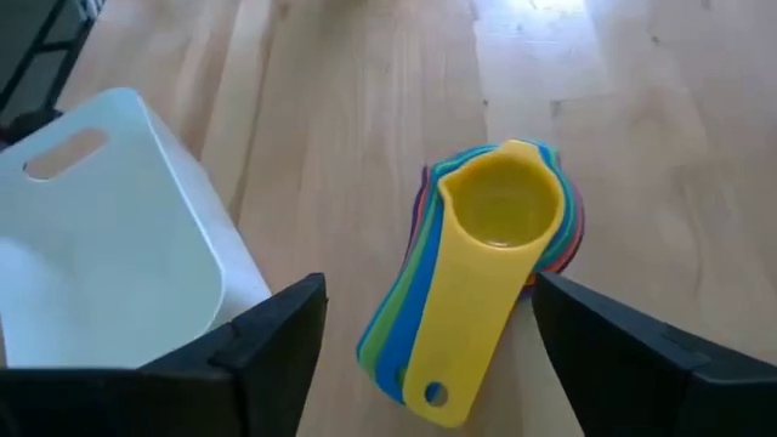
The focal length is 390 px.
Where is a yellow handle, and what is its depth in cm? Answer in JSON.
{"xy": [503, 194], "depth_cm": 19.4}
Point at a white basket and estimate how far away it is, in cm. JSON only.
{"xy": [130, 273], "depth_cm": 28.2}
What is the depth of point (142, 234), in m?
0.296
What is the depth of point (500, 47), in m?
0.319
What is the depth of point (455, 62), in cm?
32.0
